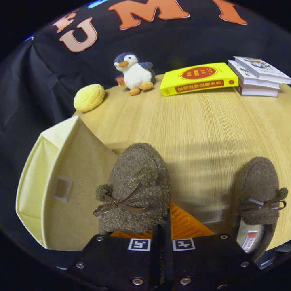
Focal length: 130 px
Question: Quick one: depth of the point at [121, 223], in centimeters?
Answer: It's 8.8 cm away.

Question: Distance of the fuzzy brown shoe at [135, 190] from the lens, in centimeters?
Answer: About 11.2 cm.

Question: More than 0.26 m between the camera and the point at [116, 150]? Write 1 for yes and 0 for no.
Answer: 1

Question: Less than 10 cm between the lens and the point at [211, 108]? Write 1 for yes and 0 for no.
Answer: 0

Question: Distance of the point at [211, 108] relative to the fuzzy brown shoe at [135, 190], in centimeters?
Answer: I get 33.0 cm.

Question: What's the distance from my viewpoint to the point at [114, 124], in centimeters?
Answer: About 44.5 cm from the camera.

